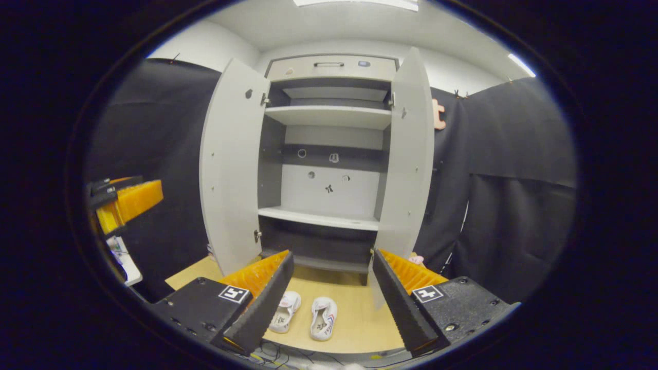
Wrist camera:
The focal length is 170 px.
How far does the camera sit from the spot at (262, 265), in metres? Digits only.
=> 0.112
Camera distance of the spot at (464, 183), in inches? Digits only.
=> 34.5
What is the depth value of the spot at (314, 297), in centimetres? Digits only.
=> 49.6
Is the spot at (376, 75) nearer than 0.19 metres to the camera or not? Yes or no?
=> No.
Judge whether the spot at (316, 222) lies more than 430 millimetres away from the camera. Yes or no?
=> Yes.
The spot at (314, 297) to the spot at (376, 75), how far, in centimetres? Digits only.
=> 96.8
